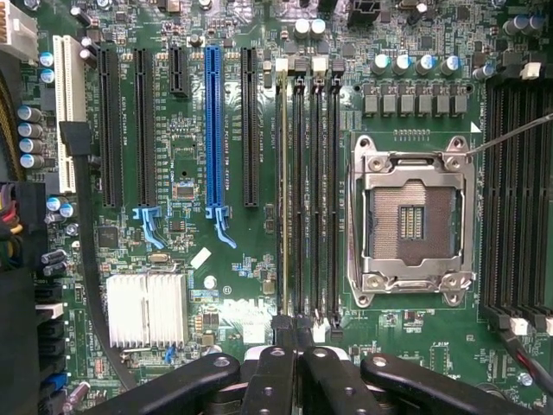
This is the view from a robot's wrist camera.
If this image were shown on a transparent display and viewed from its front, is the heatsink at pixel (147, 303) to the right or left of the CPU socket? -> left
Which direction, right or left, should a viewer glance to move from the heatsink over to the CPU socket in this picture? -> right
